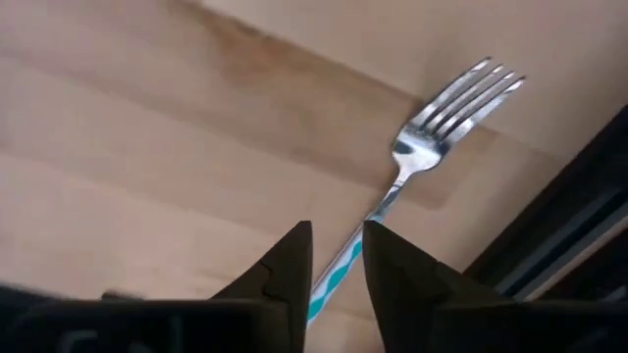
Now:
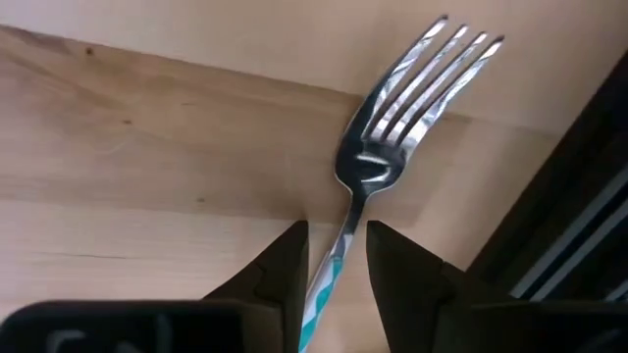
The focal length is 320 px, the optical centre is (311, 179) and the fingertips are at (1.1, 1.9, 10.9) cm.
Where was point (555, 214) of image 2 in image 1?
[552, 223]
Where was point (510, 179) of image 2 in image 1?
[522, 189]
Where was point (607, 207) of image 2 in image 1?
[591, 221]
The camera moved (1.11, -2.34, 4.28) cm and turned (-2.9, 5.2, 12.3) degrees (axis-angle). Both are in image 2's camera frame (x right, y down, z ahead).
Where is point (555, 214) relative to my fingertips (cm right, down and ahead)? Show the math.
In image 1: (552, 223)
Lens distortion: small
Corrected for the turn = (552, 223) rotated by (2.9, -5.2, -12.3) degrees = (511, 159)
Disparity in y = 159 - 214 = -55 px
Pixels from centre = 159 - 179 = -20 px
Depth = (focal length * move down - pixels from centre * move ahead) / disparity = (320 * (-2.34) - (-20) * 4.28) / (-55) = (-748.8 - (-85.6)) / (-55) = -663.2 / (-55) = 12.1 cm
Right of the camera: about 9.4 cm
Down from the camera: about 1.3 cm
From the fingertips = (right, down, depth) - fingertips = (9.4, 1.3, 12.1) - (1.1, 1.9, 10.9) = (8.3, -0.6, 1.2) cm
If I closed now, would that point be between the fingertips? no
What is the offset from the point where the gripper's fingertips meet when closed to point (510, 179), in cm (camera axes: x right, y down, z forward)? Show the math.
In image 1: (522, 189)
Lens distortion: small
Corrected for the turn = (522, 189) rotated by (2.9, -5.2, -12.3) degrees = (479, 133)
Disparity in y = 133 - 179 = -46 px
Pixels from centre = 133 - 179 = -46 px
Depth = (focal length * move down - pixels from centre * move ahead) / disparity = (320 * (-2.34) - (-46) * 4.28) / (-46) = (-748.8 - (-196.88)) / (-46) = -551.92 / (-46) = 12.0 cm
Right of the camera = (x - centre x) * depth / focal length = (510 - 311) * 12.0 / 320 = 7.5 cm
Down from the camera = (y - centre y) * depth / focal length = (179 - 179) * 12.0 / 320 = 0.0 cm
From the fingertips = (right, down, depth) - fingertips = (7.5, 0.0, 12.0) - (1.1, 1.9, 10.9) = (6.4, -1.9, 1.1) cm
If I closed now, would that point be between the fingertips? no
